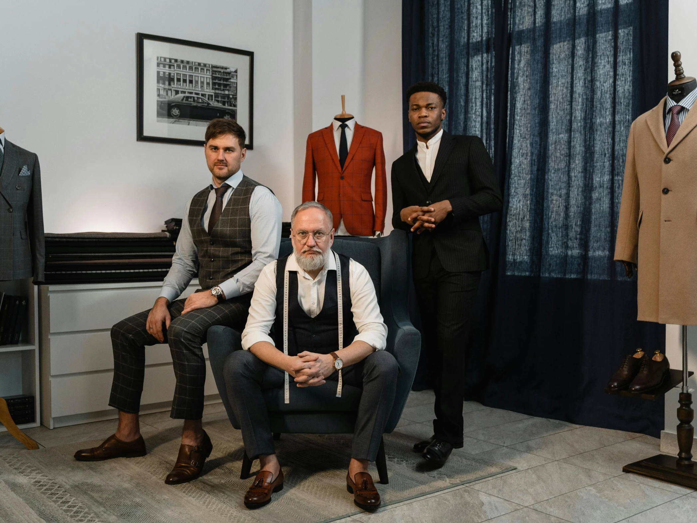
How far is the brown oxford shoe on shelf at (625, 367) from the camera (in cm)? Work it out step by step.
Edge pixels: (641, 348), (613, 389)
Physical span ≈ 19.9 cm
Span in pixels = √((641 - 613)² + (389 - 348)²) = 50 px
Focal length ≈ 680 px
Depth = focal length · physical span / span in pixels = 680 · 19.9 / 50 = 270.6 cm
